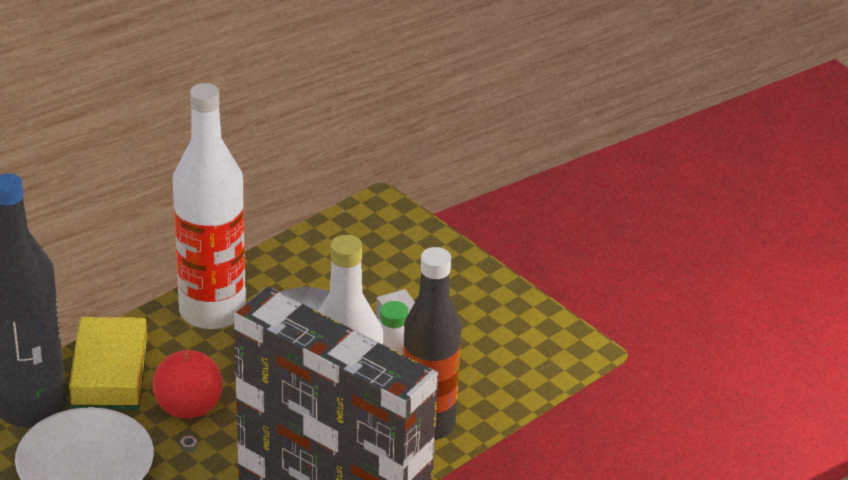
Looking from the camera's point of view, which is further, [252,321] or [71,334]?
[71,334]

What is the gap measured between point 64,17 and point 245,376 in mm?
2349

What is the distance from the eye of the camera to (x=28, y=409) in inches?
90.59

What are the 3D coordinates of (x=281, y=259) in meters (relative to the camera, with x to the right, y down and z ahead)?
(-0.168, 0.023, 2.549)

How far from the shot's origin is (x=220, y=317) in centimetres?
244.2

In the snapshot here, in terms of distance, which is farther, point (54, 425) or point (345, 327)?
point (54, 425)

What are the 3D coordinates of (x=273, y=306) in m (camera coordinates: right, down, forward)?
(-0.142, 0.063, 2.039)

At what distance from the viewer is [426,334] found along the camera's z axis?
7.325ft

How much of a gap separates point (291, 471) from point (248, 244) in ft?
5.49

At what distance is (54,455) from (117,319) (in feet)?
0.63

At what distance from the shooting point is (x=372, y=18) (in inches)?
170.08

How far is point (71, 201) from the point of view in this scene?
3.83m

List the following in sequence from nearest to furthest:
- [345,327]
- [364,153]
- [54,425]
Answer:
[345,327]
[54,425]
[364,153]

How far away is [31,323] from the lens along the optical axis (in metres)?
2.23

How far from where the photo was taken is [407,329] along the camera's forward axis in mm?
2247

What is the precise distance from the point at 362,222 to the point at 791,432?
585 mm

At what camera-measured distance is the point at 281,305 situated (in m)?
2.04
